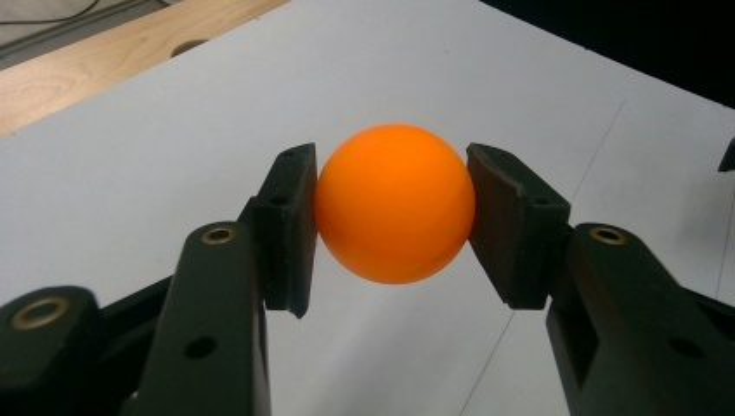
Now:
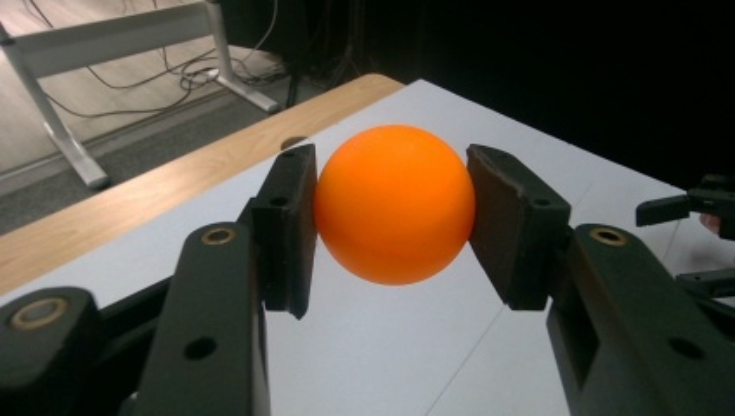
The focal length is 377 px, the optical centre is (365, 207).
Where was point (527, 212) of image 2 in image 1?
on the gripper
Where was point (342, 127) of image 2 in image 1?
[263, 23]
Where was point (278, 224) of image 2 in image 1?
on the gripper
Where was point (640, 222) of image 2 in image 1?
[723, 168]
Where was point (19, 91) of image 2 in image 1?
out of view
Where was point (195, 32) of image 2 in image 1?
out of view
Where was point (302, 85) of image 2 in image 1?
out of view
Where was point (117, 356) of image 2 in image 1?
on the gripper
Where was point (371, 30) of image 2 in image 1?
out of view
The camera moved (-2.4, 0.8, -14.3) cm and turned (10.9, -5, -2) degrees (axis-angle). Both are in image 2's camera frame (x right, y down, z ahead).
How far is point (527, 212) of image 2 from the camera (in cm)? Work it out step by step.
Match in image 1: it moves with the camera, so can't triangulate
Depth ≈ 8.2 cm
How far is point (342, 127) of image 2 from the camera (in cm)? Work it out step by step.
Match in image 1: (263, 23)
Lens distortion: small
Without the rotation = (263, 23) rotated by (-10.9, 5, 2) degrees = (308, 105)
Parallax in x = 308 - 342 = -34 px
Pixels from centre = 308 - 365 = -57 px
Depth = (focal length * move right - pixels from centre * move ahead) / parallax = (377 * (-2.4) - (-57) * (-14.3)) / (-34) = (-904.8 - 815.1) / (-34) = -1719.9 / (-34) = 50.6 cm
